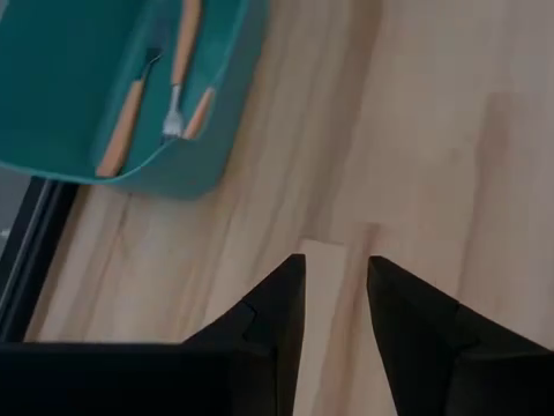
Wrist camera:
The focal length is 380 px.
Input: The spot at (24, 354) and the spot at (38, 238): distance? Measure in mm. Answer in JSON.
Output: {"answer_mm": 418}
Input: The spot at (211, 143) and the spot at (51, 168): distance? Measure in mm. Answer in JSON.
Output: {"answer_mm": 150}
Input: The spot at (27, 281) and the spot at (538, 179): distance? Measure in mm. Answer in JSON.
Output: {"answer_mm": 481}
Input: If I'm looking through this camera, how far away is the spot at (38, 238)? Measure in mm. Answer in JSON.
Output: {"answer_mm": 395}
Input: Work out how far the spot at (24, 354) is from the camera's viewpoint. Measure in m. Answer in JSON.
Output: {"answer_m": 0.037}
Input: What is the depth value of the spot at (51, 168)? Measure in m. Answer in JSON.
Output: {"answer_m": 0.347}
